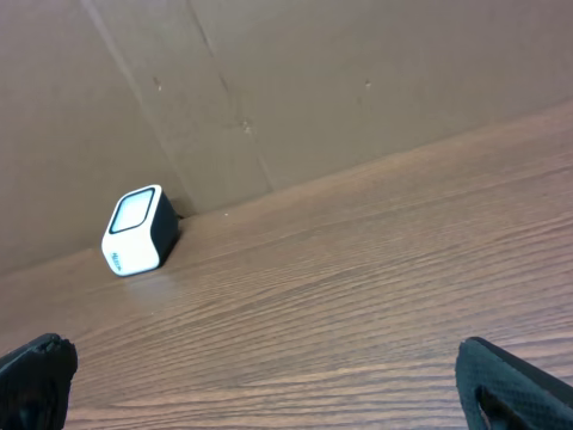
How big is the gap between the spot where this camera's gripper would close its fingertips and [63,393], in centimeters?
4.9

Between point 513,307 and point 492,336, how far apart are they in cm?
3.2

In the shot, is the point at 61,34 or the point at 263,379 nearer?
the point at 263,379

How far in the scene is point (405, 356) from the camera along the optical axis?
0.29 m

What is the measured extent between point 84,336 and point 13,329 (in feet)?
0.62

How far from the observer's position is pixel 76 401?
1.251 feet

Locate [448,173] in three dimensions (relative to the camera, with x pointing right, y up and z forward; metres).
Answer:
(0.203, 0.052, 0.493)

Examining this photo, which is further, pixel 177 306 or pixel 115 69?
pixel 115 69

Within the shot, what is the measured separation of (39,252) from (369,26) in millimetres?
763

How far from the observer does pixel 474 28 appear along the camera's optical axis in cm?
50.6

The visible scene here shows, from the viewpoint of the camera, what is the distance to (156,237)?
0.57 metres

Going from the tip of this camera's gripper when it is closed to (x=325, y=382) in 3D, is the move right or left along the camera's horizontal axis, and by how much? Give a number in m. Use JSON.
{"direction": "right", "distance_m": 0.033}

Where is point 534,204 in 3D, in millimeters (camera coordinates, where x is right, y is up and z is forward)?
(241, 10, 384)

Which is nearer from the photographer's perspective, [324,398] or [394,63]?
[324,398]

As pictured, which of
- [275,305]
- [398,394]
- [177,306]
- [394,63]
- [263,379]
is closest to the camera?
[398,394]

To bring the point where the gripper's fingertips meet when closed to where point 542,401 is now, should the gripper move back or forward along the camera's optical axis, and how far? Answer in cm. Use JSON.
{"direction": "back", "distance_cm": 2.6}

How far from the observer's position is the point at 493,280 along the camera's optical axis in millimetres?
323

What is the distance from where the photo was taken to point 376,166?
0.59 meters

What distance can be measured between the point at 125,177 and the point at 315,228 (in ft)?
1.24

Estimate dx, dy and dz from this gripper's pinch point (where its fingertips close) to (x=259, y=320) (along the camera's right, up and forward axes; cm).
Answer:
(-2.3, -7.1, 29.2)

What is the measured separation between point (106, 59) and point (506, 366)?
64.8cm

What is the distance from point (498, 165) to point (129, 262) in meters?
0.51

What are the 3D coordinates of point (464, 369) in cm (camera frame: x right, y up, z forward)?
(4.3, -3.7, 9.4)

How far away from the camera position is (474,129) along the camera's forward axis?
0.57 m

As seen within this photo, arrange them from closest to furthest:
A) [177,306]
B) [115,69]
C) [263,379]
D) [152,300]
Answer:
[263,379], [177,306], [152,300], [115,69]

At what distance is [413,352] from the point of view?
0.29 meters

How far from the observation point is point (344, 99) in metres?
0.57
